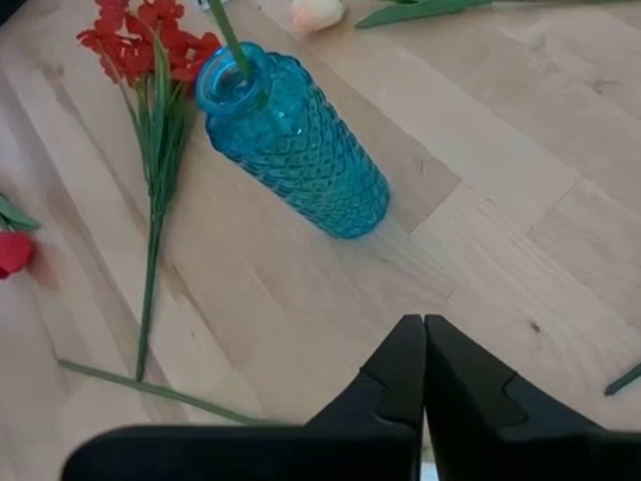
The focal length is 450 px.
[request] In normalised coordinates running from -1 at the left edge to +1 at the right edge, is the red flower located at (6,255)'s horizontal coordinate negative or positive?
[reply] Negative.
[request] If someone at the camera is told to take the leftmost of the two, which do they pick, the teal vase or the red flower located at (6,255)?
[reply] The red flower.
